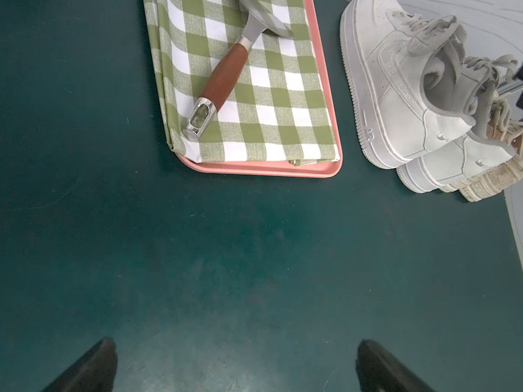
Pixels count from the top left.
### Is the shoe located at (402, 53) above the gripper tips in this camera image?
Yes.

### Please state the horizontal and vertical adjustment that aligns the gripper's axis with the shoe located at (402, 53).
Shift 20.7 centimetres right and 12.0 centimetres up.

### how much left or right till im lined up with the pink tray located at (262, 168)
Probably 2.4 centimetres right.

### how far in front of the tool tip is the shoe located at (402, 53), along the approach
I'd say 30.4 centimetres.

